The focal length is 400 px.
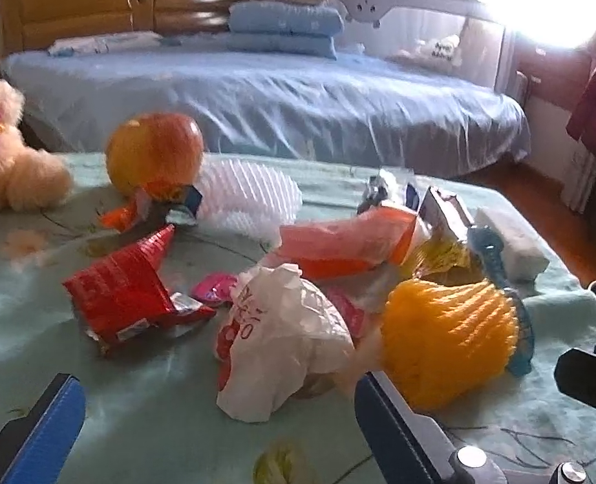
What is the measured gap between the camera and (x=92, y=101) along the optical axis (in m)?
0.412

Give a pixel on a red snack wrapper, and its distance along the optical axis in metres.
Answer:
(127, 289), 0.166 metres

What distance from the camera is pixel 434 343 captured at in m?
0.159

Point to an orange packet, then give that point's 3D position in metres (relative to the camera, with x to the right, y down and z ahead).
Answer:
(342, 240), at (0.026, -0.001, 0.233)

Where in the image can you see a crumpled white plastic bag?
[280,338]

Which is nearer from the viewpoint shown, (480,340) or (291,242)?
(480,340)

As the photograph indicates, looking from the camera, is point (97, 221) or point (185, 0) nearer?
point (97, 221)

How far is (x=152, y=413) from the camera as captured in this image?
0.146 meters

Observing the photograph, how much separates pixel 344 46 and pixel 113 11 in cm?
135.0

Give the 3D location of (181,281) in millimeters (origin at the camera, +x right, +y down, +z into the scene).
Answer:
(-66, 22, 220)

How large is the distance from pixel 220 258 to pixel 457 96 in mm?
1090

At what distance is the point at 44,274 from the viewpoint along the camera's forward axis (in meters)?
0.204

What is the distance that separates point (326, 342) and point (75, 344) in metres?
0.119

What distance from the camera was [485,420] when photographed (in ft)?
0.551

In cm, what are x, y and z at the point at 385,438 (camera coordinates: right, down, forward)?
(2.3, 4.7, 8.8)

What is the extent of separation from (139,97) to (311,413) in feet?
1.285

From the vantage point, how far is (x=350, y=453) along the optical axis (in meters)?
0.146

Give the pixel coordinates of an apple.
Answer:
(154, 150)

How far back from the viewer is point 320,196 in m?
0.343

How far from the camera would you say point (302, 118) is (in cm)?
52.5

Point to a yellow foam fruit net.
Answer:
[452,341]

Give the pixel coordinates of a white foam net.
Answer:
(247, 196)

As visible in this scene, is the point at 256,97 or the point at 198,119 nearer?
the point at 198,119
